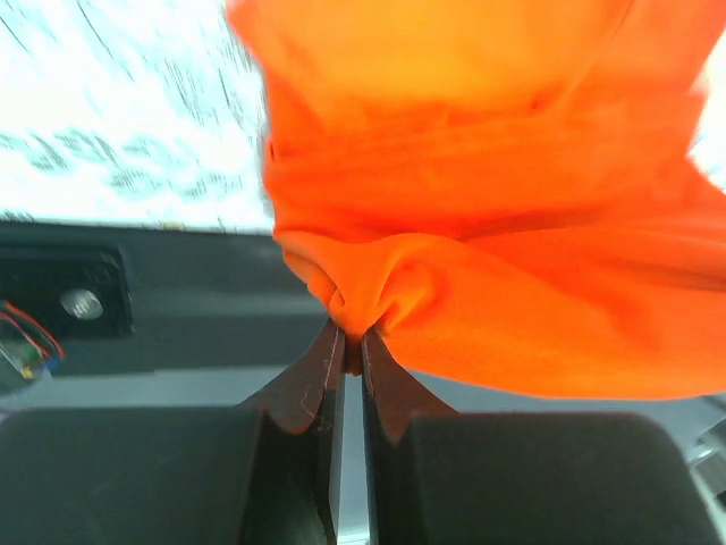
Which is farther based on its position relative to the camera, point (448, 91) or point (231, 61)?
point (448, 91)

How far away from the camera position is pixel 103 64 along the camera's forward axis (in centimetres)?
18.3

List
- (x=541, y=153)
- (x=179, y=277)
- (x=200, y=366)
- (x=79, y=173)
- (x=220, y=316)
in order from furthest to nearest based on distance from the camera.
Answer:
(x=200, y=366)
(x=220, y=316)
(x=179, y=277)
(x=541, y=153)
(x=79, y=173)

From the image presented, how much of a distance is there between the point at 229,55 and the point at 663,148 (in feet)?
0.77

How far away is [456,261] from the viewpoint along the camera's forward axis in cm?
19.0

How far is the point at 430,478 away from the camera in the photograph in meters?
0.04

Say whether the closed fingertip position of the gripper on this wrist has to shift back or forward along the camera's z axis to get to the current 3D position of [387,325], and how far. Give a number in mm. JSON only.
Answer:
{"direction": "forward", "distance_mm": 26}

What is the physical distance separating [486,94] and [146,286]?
0.22m

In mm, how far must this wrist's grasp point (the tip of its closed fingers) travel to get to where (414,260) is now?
47

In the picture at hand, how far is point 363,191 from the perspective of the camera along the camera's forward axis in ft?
0.72

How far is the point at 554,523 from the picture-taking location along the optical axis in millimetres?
29

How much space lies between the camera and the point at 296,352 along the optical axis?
1.100 feet

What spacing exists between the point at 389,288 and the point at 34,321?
22.3 cm

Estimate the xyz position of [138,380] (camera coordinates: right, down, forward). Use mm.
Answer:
(-156, 76, 321)

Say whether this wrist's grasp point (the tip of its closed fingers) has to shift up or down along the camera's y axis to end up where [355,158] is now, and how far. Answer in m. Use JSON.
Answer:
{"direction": "up", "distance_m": 0.076}

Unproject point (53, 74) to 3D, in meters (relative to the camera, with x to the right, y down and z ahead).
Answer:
(-0.124, -0.084, 0.182)

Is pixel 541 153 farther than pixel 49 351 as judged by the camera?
No

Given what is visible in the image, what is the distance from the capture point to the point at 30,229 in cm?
22.5

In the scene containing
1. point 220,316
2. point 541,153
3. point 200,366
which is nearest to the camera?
point 541,153

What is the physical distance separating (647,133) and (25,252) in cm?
34.3

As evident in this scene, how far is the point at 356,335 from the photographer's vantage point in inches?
5.40

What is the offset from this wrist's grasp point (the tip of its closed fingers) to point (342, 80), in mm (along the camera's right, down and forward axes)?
(-4, -107, 52)

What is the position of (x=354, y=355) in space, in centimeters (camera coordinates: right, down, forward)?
(0.0, 2.4, 13.7)

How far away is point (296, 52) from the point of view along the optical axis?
0.626 feet

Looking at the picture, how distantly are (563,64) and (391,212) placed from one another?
0.11m

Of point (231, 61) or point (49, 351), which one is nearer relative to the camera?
point (231, 61)

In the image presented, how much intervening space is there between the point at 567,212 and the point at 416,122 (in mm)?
100
